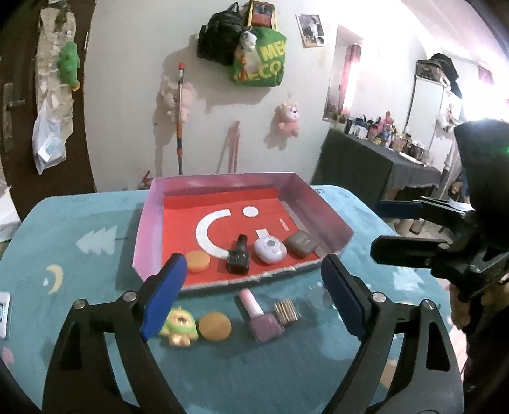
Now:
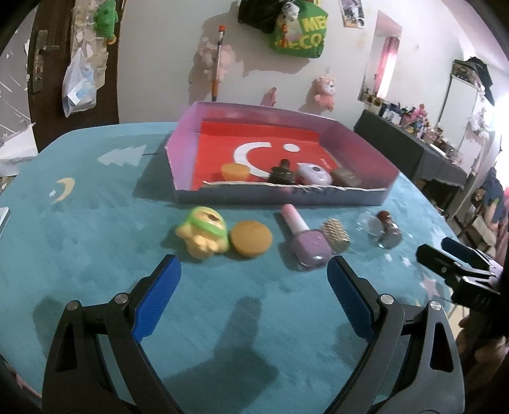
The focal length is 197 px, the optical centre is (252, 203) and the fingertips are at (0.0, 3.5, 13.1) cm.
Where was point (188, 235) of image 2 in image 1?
[167, 335]
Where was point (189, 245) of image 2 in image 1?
[169, 342]
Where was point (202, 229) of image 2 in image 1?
[176, 331]
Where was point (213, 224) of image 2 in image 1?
[183, 324]
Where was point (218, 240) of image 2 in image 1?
[189, 335]
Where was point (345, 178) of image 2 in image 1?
[300, 244]
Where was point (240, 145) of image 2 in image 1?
[202, 218]
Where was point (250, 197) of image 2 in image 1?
[212, 289]
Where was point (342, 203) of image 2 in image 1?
[296, 273]
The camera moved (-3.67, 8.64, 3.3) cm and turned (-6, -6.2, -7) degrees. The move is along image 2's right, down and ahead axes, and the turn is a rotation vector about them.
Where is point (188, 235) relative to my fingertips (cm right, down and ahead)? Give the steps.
In image 1: (167, 335)
Lens distortion: too large to triangulate
Estimated depth ≈ 15.0 cm
Right of the camera ≈ -5.1 cm
Down from the camera ≈ 2.6 cm
From the fingertips = (right, down, depth) − fingertips = (-5.1, 2.6, 15.0) − (0.0, 3.5, 13.1) = (-5.1, -0.9, 1.9) cm
Between the fingers? no
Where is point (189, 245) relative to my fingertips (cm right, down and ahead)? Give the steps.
In image 1: (169, 342)
Lens distortion: too large to triangulate
Estimated depth ≈ 15.0 cm
Right of the camera ≈ -5.1 cm
Down from the camera ≈ 3.4 cm
From the fingertips = (right, down, depth) − fingertips = (-5.1, 3.4, 15.0) − (0.0, 3.5, 13.1) = (-5.1, -0.1, 1.9) cm
Between the fingers? no
